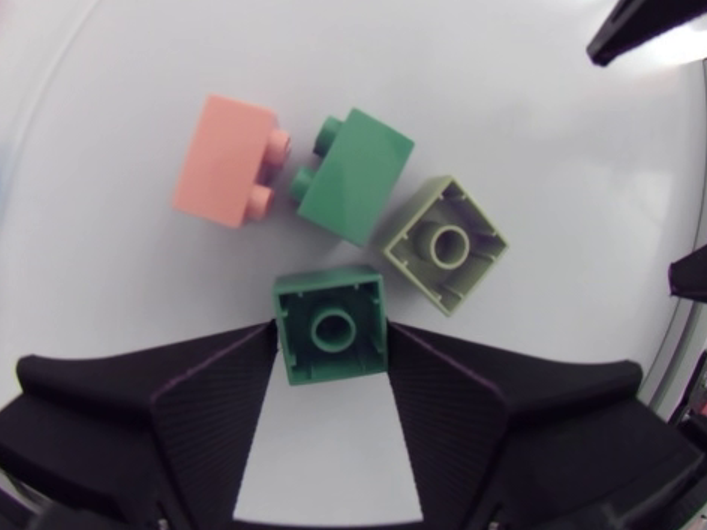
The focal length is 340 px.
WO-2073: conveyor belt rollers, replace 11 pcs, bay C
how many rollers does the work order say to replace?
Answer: 11 pcs
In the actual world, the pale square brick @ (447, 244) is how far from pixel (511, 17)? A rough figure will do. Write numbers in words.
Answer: one hundred ten millimetres
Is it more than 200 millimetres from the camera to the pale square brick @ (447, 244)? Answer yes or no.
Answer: no
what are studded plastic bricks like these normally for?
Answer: They're toys for snapping together to build things.
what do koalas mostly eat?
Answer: Koalas mostly eat eucalyptus leaves.
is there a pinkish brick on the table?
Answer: Yes, there's a salmon-pink one lying on its side.
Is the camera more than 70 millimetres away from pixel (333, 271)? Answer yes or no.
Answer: yes
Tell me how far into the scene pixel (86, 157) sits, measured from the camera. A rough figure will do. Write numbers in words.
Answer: ninety-four millimetres
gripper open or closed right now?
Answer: It's closed on a dark green block.
